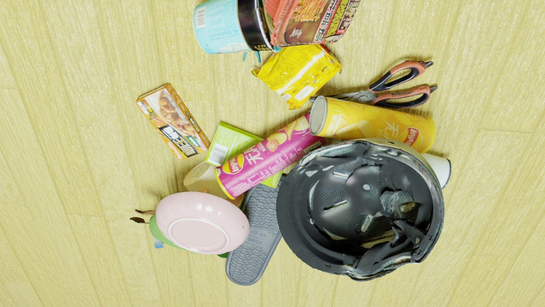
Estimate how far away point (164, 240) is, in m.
0.864
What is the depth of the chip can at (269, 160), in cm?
74.2
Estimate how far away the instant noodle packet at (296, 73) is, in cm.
67.8
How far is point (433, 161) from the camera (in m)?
0.721
